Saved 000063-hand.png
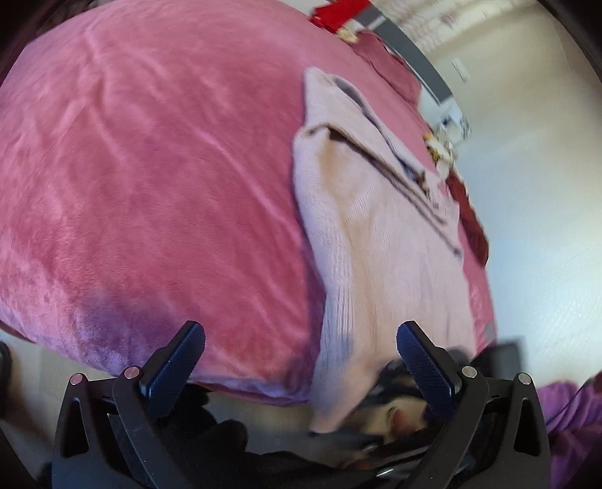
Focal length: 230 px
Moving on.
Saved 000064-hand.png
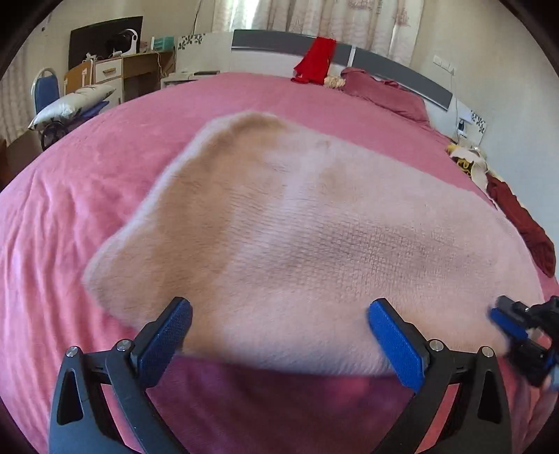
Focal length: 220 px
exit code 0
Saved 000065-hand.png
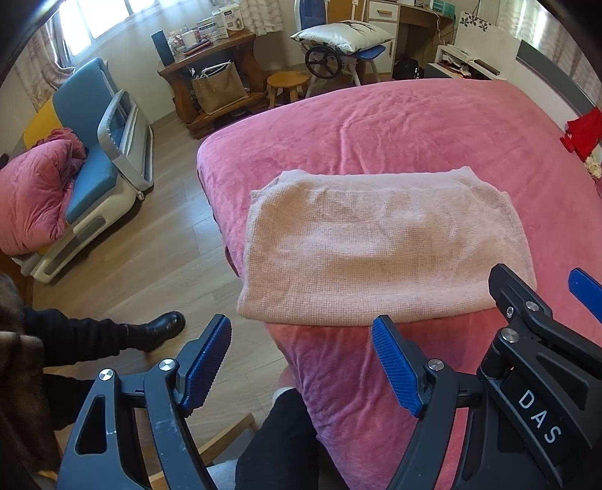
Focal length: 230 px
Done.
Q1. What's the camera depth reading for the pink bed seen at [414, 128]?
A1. about 42.6 cm

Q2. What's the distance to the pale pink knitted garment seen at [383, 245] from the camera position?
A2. about 29.7 cm

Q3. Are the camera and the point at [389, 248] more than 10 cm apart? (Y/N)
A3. Y

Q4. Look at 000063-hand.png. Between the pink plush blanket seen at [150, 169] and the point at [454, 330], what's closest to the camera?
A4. the pink plush blanket seen at [150, 169]

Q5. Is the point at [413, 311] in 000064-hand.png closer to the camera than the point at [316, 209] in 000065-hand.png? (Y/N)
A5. Y

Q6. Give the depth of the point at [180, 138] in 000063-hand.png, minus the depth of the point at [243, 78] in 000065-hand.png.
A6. -77.8 cm

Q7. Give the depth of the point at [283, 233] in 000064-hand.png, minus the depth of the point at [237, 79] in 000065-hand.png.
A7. -74.5 cm

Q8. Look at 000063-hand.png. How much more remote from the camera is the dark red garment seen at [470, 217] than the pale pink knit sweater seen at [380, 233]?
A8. about 42.5 cm

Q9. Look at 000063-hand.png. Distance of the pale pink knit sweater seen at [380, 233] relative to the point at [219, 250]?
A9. about 18.5 cm

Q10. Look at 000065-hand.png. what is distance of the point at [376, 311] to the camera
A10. about 27.7 cm

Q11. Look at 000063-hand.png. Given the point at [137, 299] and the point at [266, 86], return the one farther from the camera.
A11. the point at [266, 86]

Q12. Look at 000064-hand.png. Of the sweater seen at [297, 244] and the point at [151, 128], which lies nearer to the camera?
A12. the sweater seen at [297, 244]

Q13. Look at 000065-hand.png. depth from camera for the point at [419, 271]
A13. about 28.9 cm

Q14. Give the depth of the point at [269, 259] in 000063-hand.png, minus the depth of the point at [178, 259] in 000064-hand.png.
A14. 4.4 cm

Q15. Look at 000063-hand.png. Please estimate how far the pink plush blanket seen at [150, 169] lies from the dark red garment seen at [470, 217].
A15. about 91.8 cm

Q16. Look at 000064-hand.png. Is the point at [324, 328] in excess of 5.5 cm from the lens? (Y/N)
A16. Y

